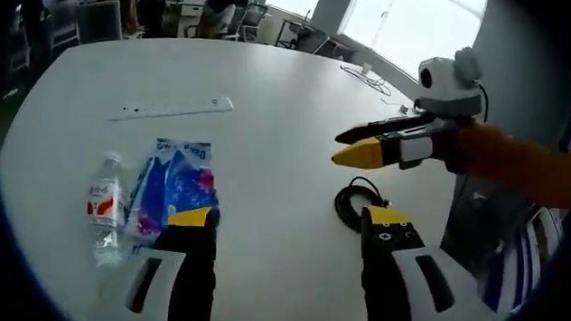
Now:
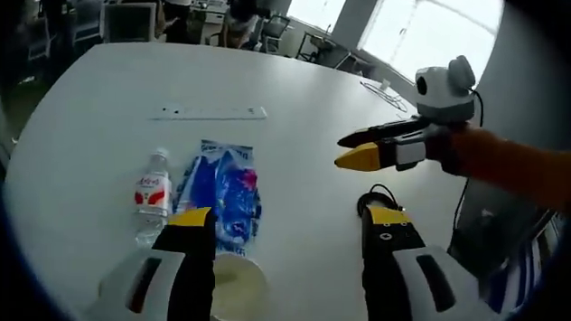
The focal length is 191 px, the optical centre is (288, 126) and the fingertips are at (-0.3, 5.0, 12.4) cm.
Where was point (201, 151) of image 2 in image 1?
[155, 151]
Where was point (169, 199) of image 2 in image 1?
[118, 208]
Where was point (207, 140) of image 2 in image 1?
[162, 139]
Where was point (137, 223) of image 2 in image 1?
[92, 234]
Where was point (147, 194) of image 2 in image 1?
[96, 204]
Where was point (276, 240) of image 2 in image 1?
[240, 244]
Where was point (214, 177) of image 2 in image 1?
[164, 181]
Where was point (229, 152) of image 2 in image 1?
[181, 151]
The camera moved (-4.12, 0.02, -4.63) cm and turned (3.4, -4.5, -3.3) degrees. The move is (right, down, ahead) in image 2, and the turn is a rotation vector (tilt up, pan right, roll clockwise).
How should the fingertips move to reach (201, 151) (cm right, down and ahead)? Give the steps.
Match in image 1: (155, 151)
Lens distortion: too large to triangulate
Depth by eye ≈ 31.7 cm
Right of the camera ≈ -15.7 cm
Down from the camera ≈ 4.5 cm
From the fingertips = (right, down, depth) − fingertips = (-15.7, 4.5, 31.7) − (-0.3, 5.0, 12.4) = (-15.4, -0.5, 19.3) cm
Between the fingers? no
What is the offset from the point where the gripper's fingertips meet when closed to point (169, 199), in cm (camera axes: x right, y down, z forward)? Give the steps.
Match in image 1: (118, 208)
Lens distortion: too large to triangulate
Depth by eye ≈ 19.8 cm
Right of the camera ≈ -15.3 cm
Down from the camera ≈ 9.4 cm
From the fingertips = (right, down, depth) − fingertips = (-15.3, 9.4, 19.8) − (-0.3, 5.0, 12.4) = (-15.0, 4.4, 7.4) cm
Between the fingers? no
